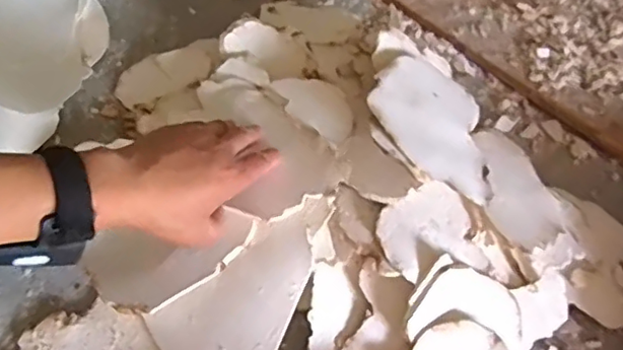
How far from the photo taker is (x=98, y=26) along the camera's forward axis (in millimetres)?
581

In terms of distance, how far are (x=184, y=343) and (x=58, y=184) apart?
167 mm

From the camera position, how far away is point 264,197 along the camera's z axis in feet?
1.589

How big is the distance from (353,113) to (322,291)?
0.523ft

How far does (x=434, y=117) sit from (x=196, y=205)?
23.2 cm

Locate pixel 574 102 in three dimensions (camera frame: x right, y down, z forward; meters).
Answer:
(0.266, -0.077, 0.681)

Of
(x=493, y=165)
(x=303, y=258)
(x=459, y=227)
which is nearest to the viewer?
(x=303, y=258)

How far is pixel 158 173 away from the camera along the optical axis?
0.397 m

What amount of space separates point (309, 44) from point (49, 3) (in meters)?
0.259

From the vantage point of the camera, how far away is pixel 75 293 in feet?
1.537

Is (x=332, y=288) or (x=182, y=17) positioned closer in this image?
(x=332, y=288)

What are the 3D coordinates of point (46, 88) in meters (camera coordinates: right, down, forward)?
(-0.241, -0.078, 0.508)

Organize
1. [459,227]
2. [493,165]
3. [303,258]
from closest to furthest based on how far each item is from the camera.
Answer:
[303,258] → [459,227] → [493,165]

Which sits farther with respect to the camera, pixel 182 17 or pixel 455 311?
pixel 182 17

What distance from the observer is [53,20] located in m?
0.526

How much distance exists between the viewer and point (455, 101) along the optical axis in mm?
566

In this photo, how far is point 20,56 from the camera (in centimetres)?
50.7

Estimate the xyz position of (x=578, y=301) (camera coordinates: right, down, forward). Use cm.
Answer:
(21.8, 10.5, 56.3)

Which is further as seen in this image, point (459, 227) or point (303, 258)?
point (459, 227)

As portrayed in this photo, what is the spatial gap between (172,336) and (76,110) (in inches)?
9.38

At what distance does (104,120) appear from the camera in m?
0.558

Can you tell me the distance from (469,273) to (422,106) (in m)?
0.144

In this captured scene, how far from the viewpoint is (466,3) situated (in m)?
0.727
